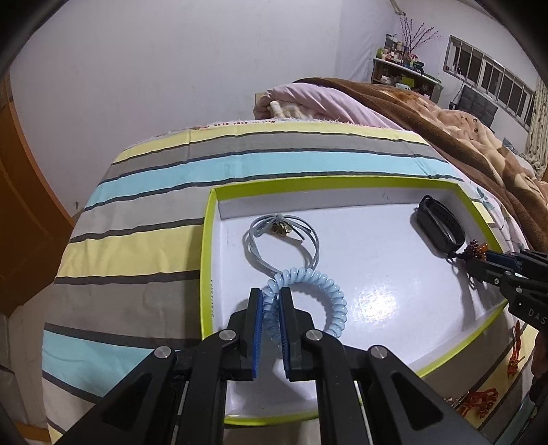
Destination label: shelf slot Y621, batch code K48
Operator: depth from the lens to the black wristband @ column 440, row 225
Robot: 152 mm from the camera.
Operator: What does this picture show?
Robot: A robot gripper reaches over a shallow white tray with a green rim that holds several hair ties, set on a striped cloth in a room.
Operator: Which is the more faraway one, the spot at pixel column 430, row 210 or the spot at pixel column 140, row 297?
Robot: The spot at pixel column 430, row 210 is deeper.
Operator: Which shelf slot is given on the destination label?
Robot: The shelf slot on the label is Y621.
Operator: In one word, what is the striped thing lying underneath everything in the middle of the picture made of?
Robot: Fabric
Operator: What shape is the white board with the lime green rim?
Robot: Rectangular with rounded corners
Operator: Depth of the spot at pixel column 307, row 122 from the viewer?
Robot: That's 305 mm.
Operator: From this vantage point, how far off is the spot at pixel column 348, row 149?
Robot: Depth: 257 mm.
